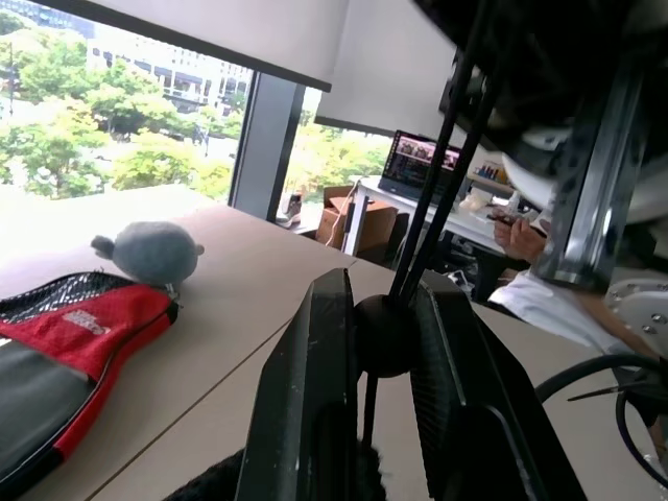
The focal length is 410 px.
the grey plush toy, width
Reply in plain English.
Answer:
Roughly 78 mm.
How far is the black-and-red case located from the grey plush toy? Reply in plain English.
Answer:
It comes to 144 mm.
